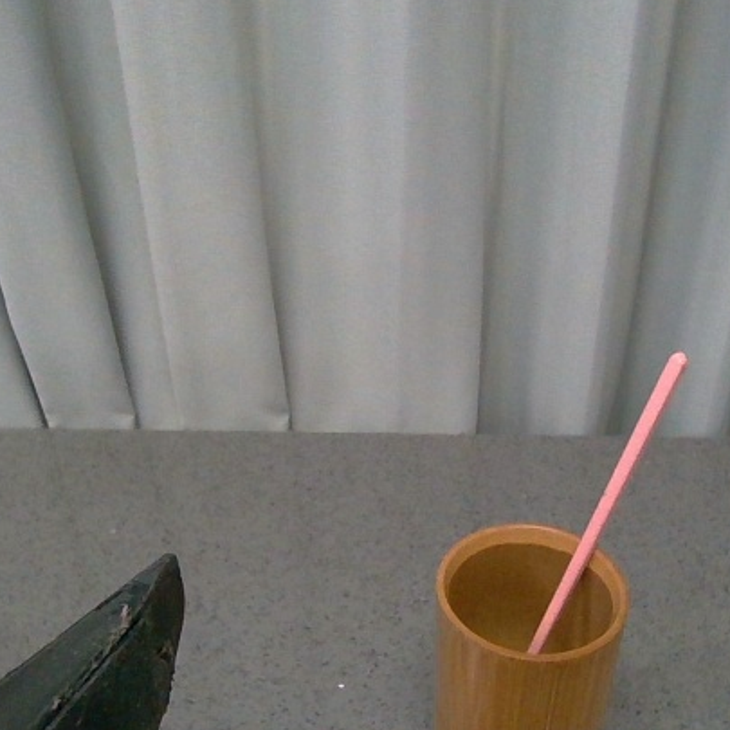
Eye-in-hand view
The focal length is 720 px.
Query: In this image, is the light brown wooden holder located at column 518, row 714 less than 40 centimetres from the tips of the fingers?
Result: yes
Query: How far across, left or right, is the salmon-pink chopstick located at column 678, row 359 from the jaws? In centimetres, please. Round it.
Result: Something like 11 centimetres to the right.
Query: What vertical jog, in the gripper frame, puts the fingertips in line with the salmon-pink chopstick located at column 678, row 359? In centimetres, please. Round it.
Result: The gripper should go 7 centimetres down.
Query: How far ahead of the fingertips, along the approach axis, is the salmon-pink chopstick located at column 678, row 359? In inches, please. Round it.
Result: 8 inches or so.
